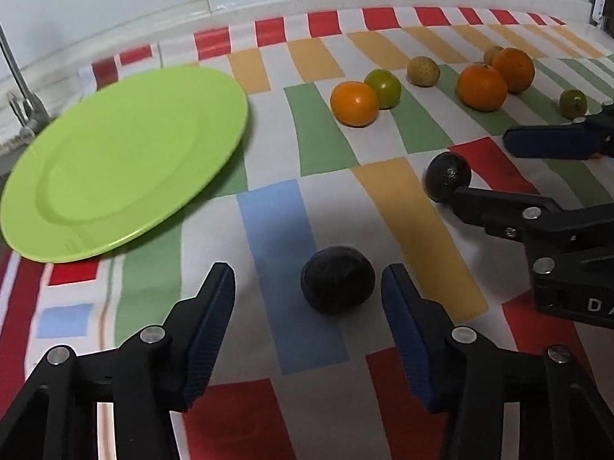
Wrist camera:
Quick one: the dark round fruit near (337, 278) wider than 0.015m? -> yes
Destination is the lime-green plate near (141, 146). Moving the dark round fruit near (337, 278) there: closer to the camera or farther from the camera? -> farther
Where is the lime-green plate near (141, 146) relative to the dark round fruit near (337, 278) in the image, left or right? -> left
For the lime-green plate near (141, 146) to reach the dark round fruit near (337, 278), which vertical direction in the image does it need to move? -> down
